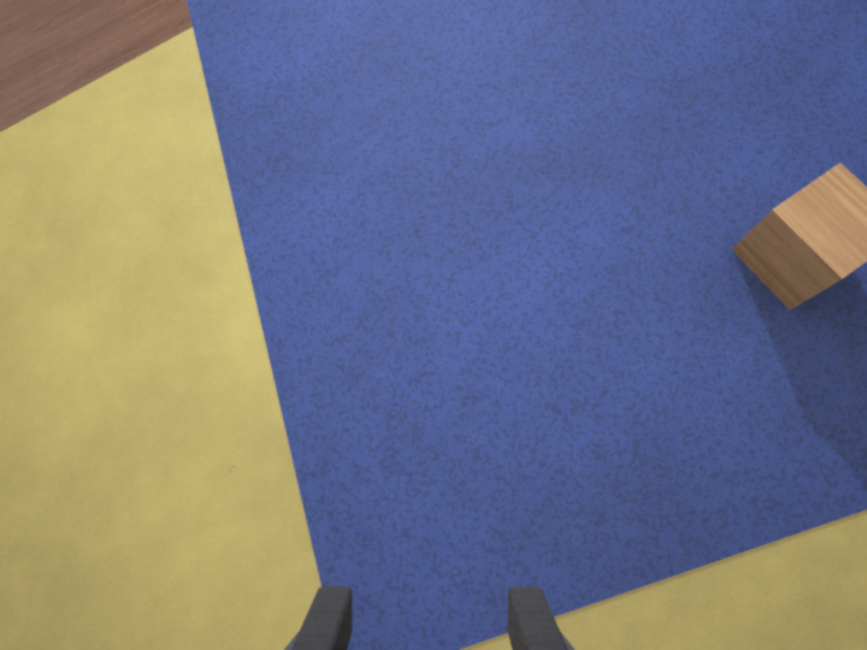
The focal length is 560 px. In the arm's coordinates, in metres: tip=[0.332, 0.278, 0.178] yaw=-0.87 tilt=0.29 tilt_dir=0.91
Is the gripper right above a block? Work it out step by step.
Block: at (811, 237)
Going straight down, the gripper lands at: (450, 553)
Gap right in the image: about 0.131 m
Gap up in the image: about 0.108 m
Image right, in the arm's axes = (cos(yaw), sin(yaw)) = (cos(-0.87), sin(-0.87)) = (0.645, -0.764)
Image up, in the arm's axes = (-sin(yaw), cos(yaw)) = (0.764, 0.645)
Move = gap right * image right + gap up * image up = 0.131 * (0.645, -0.764) + 0.108 * (0.764, 0.645) = (0.167, -0.030) m
Target = tip + move = (0.332, 0.278) + (0.167, -0.030) = (0.499, 0.248) m
Length of the move = sqrt(0.167^2 + (-0.030)^2) = 0.170 m
Lined up (within 0.02 m)? 0.170 >= 0.02, so no
